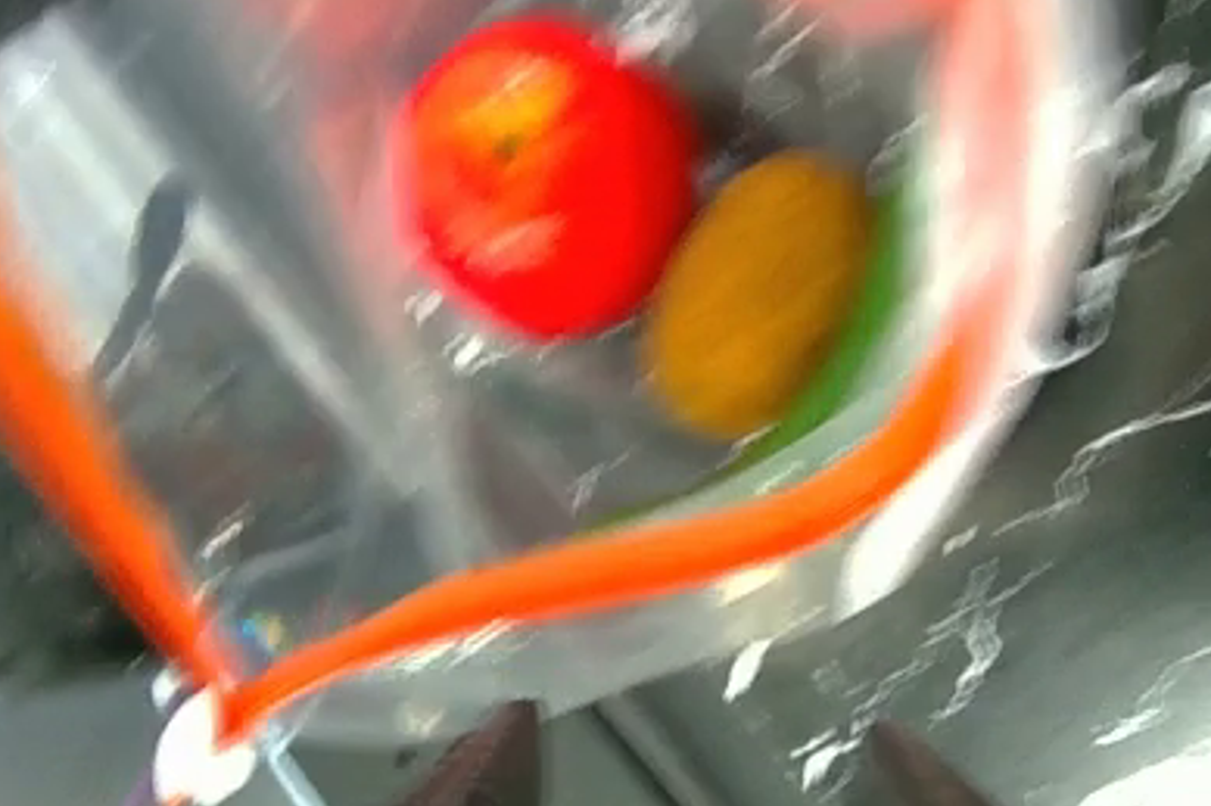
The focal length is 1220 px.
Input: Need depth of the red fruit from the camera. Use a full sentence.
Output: The image puts the red fruit at a depth of 29.5 cm.
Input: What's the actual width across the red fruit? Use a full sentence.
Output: Edge to edge, the red fruit spans 7.7 cm.
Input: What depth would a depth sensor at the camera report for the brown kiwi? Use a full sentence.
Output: In this image, the depth of the brown kiwi is roughly 28.7 cm.
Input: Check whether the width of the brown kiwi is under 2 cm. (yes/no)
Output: No.
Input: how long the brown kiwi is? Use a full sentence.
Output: The span of the brown kiwi along its longest direction is 7.2 cm.
